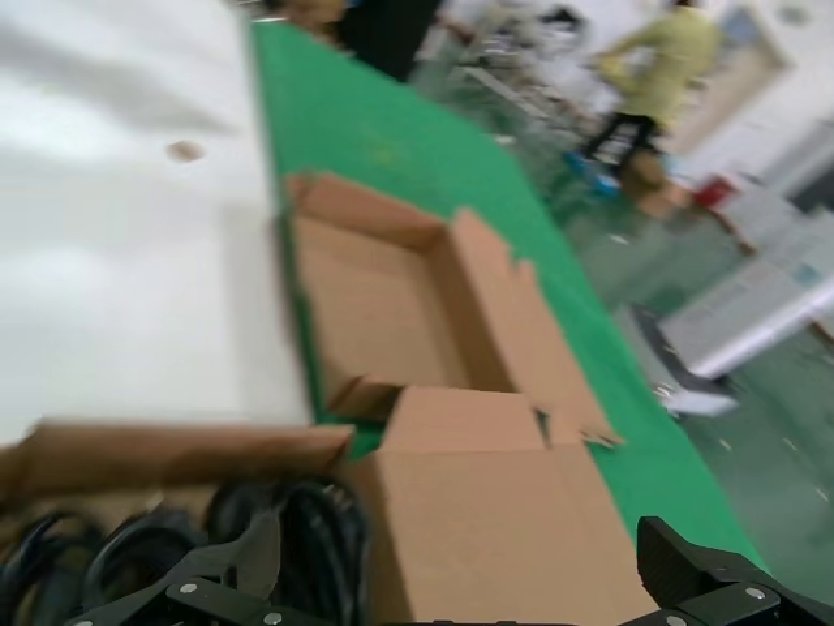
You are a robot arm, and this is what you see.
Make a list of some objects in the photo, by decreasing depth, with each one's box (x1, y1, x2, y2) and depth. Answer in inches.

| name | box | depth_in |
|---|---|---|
| brown cardboard box | [620, 151, 689, 219] | 209.5 |
| white machine cabinet | [616, 209, 834, 416] | 94.4 |
| brown cardboard box | [291, 173, 619, 445] | 21.7 |
| brown cardboard box | [0, 387, 655, 626] | 14.2 |

